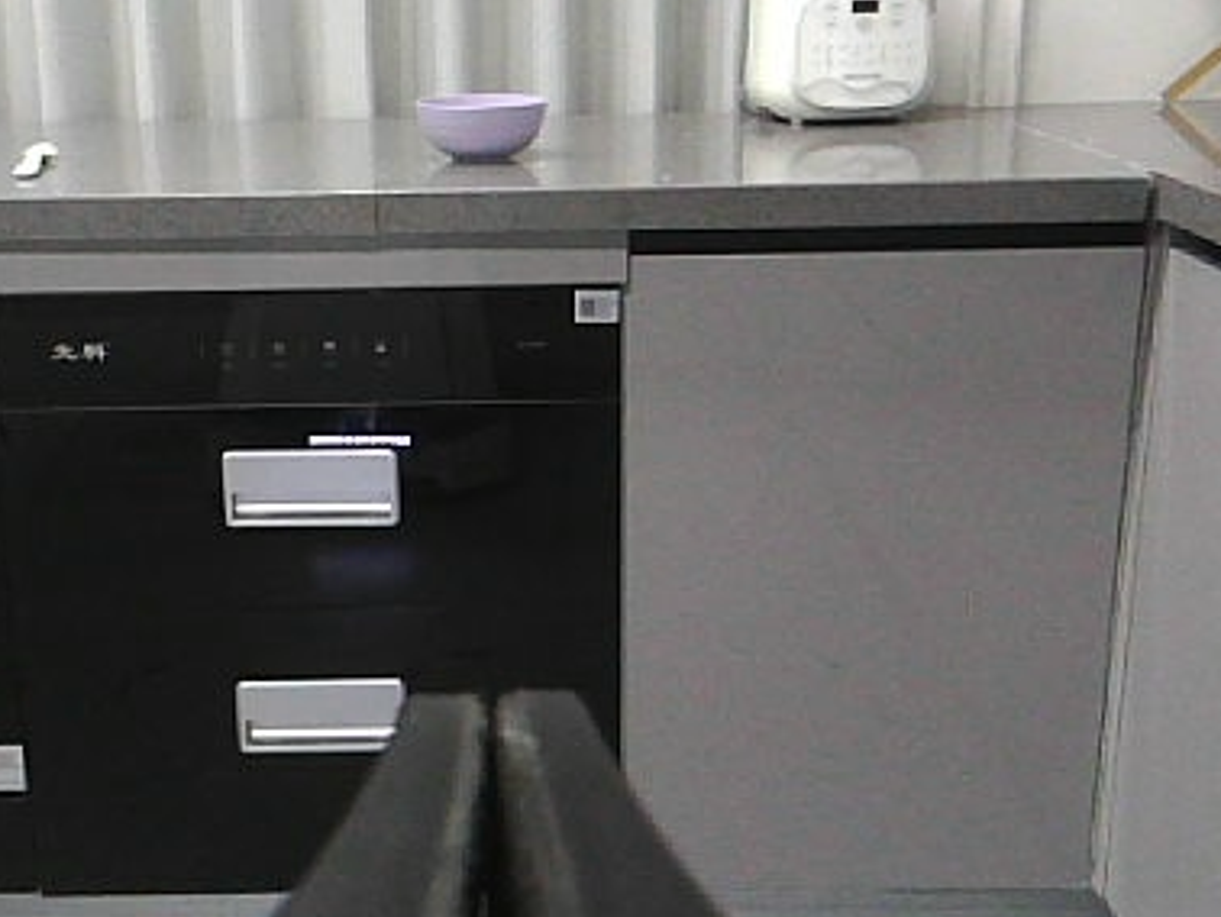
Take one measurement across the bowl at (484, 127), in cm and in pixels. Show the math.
Real size ≈ 11.2 cm
Endpoints: (421, 127), (537, 127)
Size in pixels = 537 - 421 = 116 px
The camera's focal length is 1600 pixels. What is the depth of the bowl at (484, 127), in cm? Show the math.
Distance from the camera = focal length · real size / size in pixels = 1600 · 11.2 / 116 = 154.5 cm
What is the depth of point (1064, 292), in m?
1.415
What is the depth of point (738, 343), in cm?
143.6
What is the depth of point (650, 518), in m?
1.490
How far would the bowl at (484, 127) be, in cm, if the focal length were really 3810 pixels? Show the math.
Distance from the camera = focal length · real size / size in pixels = 3810 · 11.2 / 116 = 367.9 cm
